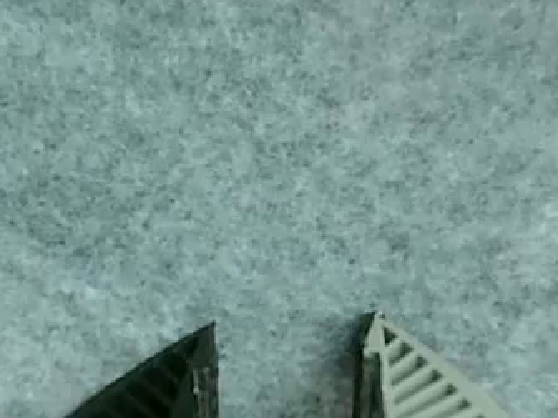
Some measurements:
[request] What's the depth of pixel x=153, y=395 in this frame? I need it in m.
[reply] 0.105 m.
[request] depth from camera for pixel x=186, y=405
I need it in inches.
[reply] 4.2 in.
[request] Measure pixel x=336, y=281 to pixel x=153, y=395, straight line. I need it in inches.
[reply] 1.4 in.
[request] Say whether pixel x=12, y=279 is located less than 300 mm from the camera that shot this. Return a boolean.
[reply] True
